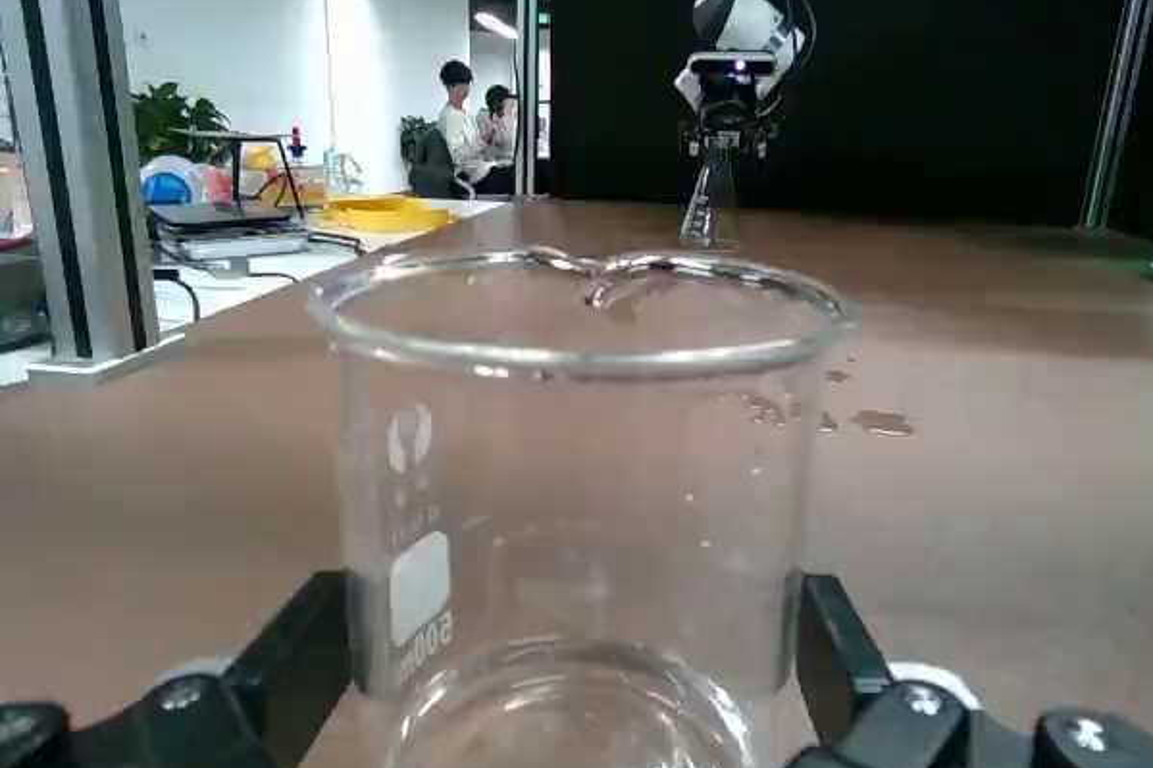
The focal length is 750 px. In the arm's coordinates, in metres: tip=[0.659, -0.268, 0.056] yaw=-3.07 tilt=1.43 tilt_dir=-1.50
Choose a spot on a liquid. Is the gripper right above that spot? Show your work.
Liquid: pixel (553, 715)
Spot straight below the gripper: (579, 615)
Error right in the picture ≈ -0.005 m
Error up in the picture ≈ -0.005 m
Picture right, in the arm's axes = (cos(yaw), sin(yaw)) = (cos(-3.07), sin(-3.07)) = (-0.997, -0.072)
Picture up, in the arm's axes = (-sin(yaw), cos(yaw)) = (0.072, -0.997)
Move = error right * picture right + error up * picture up = -0.005 * (-0.997, -0.072) + (-0.005) * (0.072, -0.997) = (0.005, 0.005) m
Goal = tip + move = (0.659, -0.268) + (0.005, 0.005) = (0.664, -0.263) m
Distance to move = sqrt(0.005^2 + 0.005^2) = 0.007 m
Lined up (within 0.02 m)? 0.007 < 0.02, so yes
